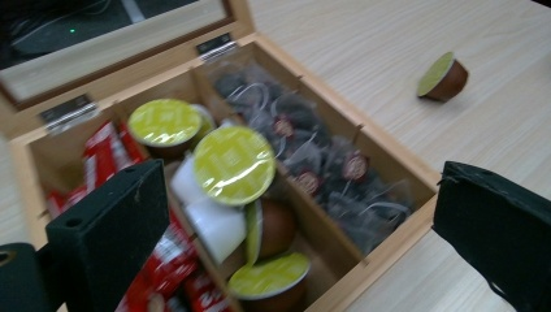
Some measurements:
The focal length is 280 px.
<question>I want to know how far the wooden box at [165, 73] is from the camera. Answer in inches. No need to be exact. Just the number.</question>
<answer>10</answer>
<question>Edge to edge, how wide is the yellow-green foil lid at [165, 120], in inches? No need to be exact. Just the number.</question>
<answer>2</answer>
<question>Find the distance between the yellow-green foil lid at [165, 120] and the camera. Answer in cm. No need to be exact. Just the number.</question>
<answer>22</answer>
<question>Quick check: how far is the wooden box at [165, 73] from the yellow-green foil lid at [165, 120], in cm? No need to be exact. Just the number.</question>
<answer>5</answer>
